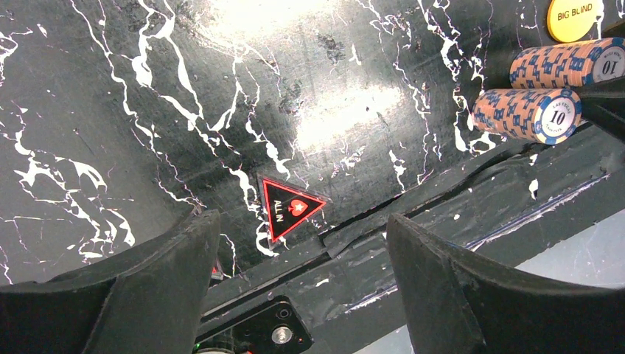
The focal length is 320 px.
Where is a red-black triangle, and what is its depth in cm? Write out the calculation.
Pixel: (292, 204)
Edges: (268, 180), (300, 223)
Apparent span = sqrt((300 - 268)^2 + (223 - 180)^2) = 54 px
Physical span: about 4.8 cm
Depth = focal length * physical span / apparent span = 320 * 4.8 / 54 = 28.4 cm
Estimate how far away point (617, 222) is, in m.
0.368
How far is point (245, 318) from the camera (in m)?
0.311
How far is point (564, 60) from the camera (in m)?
0.237
